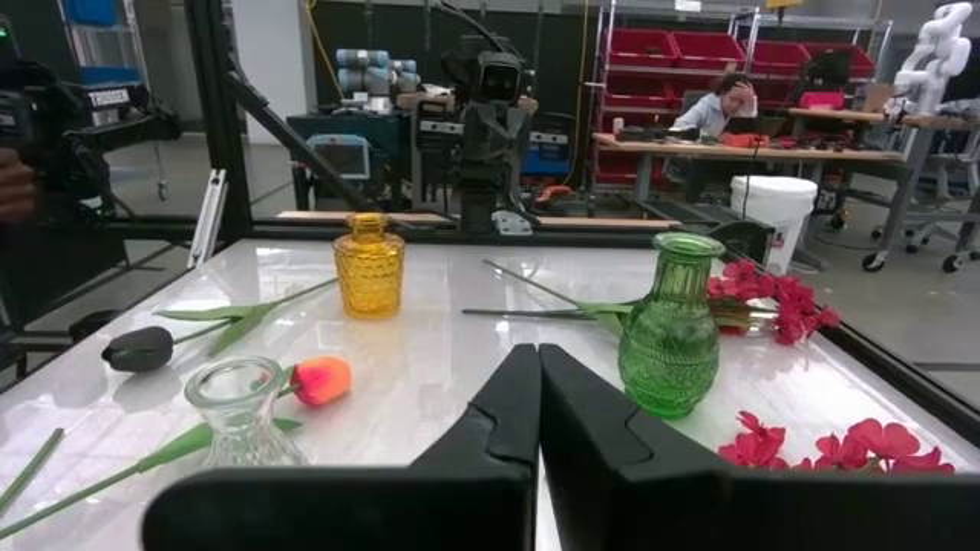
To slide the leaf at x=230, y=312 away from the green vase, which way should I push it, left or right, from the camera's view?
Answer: Left.
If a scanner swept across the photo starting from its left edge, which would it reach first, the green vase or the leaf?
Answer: The leaf.
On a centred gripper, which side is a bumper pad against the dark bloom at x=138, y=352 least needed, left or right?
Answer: Right.
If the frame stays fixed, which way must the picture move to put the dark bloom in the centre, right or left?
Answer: Right.
